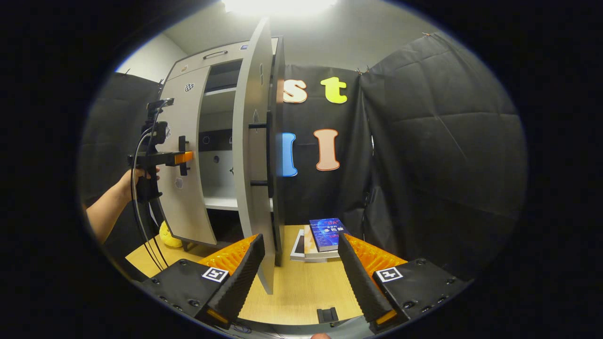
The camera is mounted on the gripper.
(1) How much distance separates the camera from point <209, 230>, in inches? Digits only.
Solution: 17.3
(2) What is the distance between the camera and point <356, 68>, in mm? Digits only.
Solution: 890
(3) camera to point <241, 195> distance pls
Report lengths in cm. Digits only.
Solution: 18.7
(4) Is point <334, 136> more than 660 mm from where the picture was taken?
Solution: Yes.
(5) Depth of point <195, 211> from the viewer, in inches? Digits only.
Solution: 16.2
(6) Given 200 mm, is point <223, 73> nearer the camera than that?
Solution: No.
